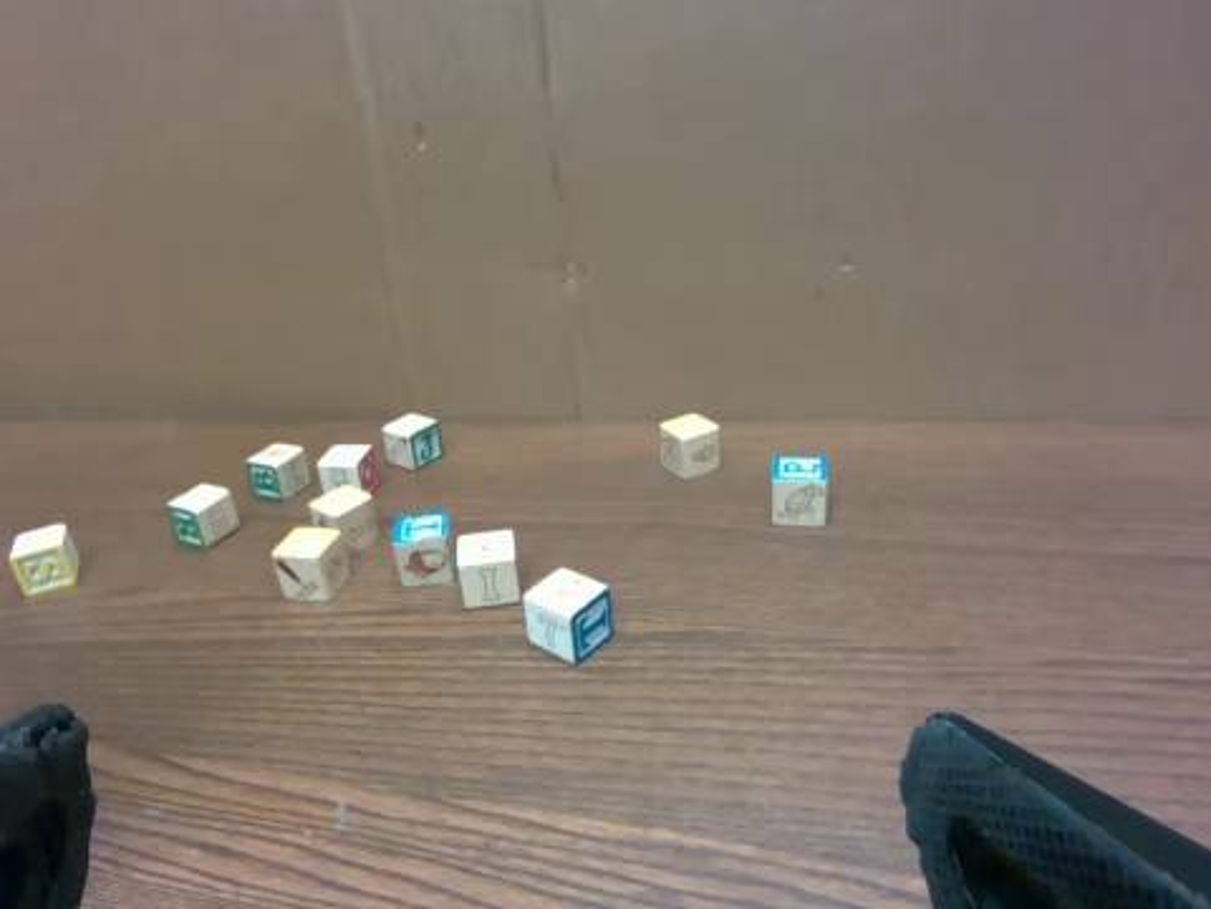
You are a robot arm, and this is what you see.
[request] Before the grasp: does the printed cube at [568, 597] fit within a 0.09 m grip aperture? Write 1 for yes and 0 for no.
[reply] 1
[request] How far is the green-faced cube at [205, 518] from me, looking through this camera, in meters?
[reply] 0.536
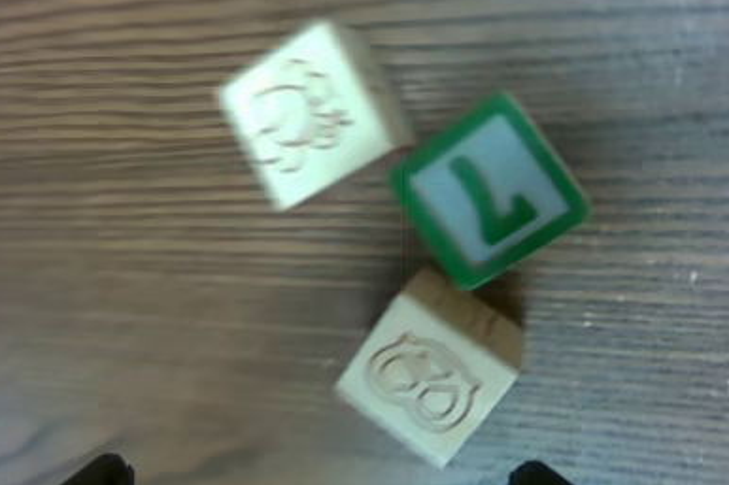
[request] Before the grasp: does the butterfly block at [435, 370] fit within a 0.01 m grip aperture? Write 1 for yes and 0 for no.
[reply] 0
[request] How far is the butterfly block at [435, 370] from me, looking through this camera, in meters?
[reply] 0.130
